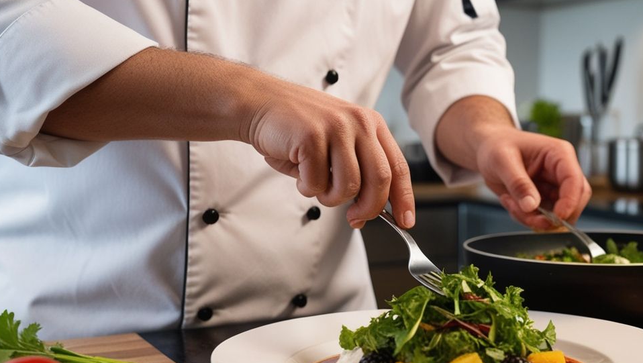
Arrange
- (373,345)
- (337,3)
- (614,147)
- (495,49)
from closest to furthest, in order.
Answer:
(373,345), (337,3), (495,49), (614,147)

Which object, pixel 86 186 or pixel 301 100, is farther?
pixel 86 186

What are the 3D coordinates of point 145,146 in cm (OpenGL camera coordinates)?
(-23, 4, -117)

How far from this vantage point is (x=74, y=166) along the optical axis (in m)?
1.17

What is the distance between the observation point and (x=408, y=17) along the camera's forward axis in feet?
4.72

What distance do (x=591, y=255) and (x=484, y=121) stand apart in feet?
1.10

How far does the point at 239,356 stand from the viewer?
0.79m

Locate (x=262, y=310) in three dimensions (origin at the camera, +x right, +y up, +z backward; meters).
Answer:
(-0.08, -0.18, -1.25)

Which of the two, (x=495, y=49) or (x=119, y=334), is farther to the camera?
(x=495, y=49)

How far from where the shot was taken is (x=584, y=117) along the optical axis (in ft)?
11.6

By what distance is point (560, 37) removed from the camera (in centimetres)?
384

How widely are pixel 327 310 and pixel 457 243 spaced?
1.65 meters

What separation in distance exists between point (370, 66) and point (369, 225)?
4.32ft

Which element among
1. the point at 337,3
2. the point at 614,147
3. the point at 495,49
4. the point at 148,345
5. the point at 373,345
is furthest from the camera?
the point at 614,147

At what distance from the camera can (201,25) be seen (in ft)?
3.89

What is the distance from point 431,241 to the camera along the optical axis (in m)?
2.89

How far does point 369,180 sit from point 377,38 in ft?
1.95

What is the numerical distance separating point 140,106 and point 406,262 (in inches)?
76.6

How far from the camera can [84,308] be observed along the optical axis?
3.90ft

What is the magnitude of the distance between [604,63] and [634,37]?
0.52ft

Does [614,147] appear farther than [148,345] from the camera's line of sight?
Yes

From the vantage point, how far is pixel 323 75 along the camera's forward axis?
4.25 feet

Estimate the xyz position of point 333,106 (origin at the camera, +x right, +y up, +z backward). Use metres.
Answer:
(0.01, 0.07, -0.82)
